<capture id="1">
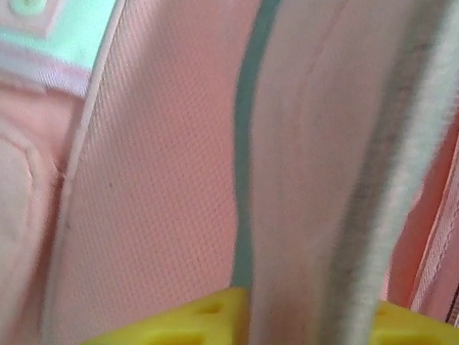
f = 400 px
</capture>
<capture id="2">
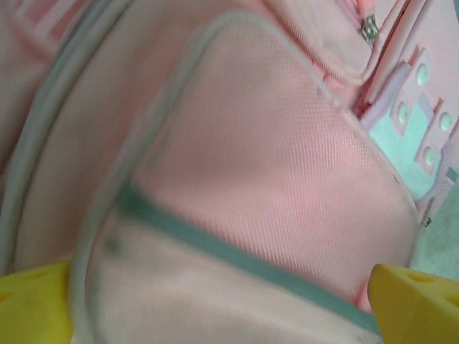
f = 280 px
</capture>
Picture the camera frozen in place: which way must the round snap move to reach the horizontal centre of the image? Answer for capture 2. left
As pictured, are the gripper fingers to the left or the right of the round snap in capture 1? right
